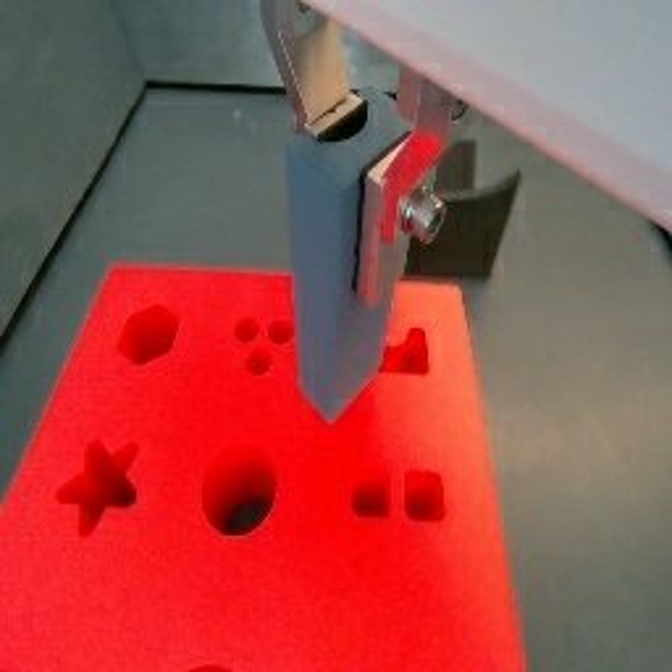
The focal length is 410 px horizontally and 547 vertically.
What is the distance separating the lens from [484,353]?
0.30 meters

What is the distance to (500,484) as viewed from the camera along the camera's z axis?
0.821 feet

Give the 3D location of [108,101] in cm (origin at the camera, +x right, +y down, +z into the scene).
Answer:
(-23.1, -18.8, 42.9)

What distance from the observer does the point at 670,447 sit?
265 mm

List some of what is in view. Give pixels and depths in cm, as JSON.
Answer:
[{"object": "red board", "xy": [158, 539], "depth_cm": 18.0}]

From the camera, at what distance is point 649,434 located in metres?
0.27

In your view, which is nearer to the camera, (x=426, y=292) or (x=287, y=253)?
(x=426, y=292)

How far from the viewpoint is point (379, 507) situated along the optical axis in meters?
0.21

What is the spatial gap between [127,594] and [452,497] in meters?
0.15

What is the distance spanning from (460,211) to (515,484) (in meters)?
0.15

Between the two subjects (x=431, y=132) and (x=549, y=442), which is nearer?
(x=431, y=132)

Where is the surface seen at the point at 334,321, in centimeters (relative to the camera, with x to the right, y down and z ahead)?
(0.2, -0.4, 14.2)

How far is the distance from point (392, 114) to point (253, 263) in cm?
23.8

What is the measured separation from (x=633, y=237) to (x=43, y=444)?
1.529 feet

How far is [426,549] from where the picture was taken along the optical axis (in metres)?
0.18

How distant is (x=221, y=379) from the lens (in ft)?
0.73

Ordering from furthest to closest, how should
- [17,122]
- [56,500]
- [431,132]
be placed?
[17,122] > [56,500] > [431,132]

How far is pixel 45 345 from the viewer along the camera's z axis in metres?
0.30
